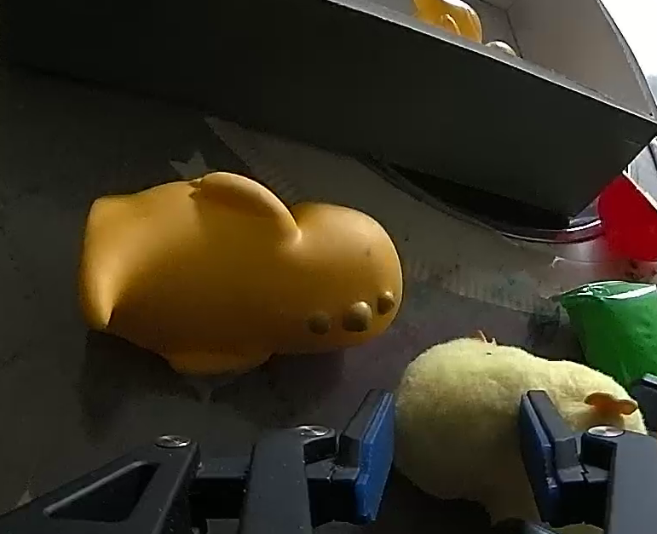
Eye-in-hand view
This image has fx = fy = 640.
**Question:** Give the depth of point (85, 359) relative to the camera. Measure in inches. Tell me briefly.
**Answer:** Seen from the camera, point (85, 359) lies at a depth of 6.9 inches.

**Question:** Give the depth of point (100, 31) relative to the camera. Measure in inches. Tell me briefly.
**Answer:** Seen from the camera, point (100, 31) lies at a depth of 8.2 inches.

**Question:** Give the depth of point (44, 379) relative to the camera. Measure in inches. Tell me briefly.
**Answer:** Seen from the camera, point (44, 379) lies at a depth of 6.6 inches.

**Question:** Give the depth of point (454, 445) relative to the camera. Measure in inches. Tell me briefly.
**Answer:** Seen from the camera, point (454, 445) lies at a depth of 6.1 inches.

